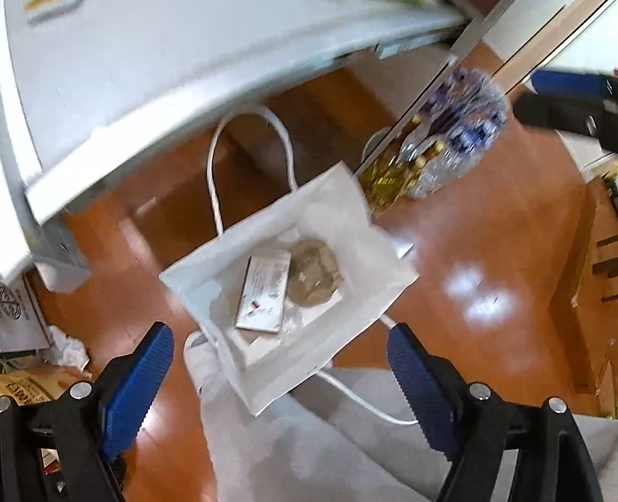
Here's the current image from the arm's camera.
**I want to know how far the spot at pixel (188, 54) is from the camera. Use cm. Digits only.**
12.7

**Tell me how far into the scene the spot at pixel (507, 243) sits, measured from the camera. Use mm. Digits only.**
1138

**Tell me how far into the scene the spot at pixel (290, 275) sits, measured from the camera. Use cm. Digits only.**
54.7

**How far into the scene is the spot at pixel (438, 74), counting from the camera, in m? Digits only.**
0.272

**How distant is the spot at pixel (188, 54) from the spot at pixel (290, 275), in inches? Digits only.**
17.5

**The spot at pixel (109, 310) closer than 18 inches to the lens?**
no

